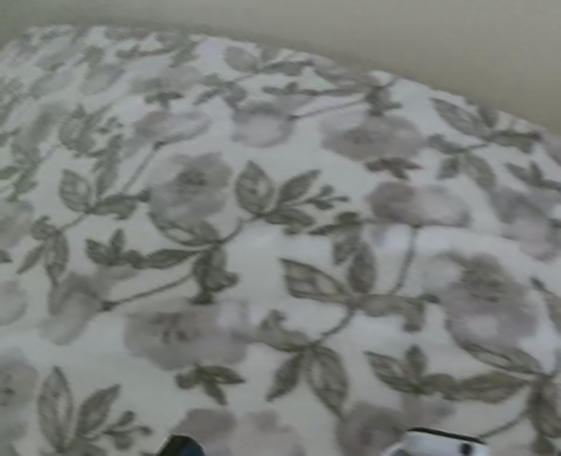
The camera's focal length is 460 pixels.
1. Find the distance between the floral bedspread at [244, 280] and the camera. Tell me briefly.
Estimated at 10.5 inches.
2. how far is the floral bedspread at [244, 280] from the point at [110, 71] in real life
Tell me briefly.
approx 12.4 inches
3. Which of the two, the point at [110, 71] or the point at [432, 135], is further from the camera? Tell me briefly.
The point at [110, 71], by depth.
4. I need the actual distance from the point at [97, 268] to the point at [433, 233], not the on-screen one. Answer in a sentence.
I'd say 8.5 inches.
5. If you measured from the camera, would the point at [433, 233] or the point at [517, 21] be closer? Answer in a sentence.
It's the point at [433, 233].
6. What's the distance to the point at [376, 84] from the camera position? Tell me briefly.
About 15.0 inches from the camera.
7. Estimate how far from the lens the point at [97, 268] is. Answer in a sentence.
The depth is 11.2 inches.
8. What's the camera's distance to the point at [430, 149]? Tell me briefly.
Looks like 12.8 inches.
